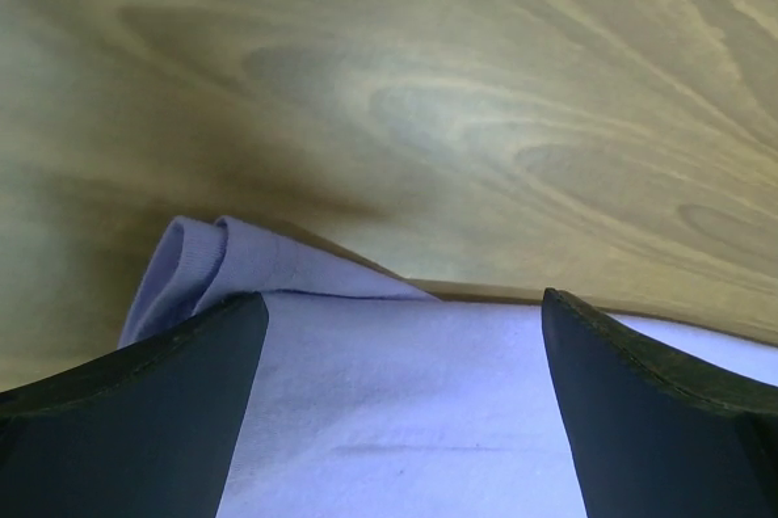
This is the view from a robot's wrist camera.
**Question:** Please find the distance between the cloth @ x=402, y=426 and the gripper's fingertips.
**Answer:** About 2.8 in

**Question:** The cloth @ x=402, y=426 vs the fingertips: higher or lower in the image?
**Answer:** Lower

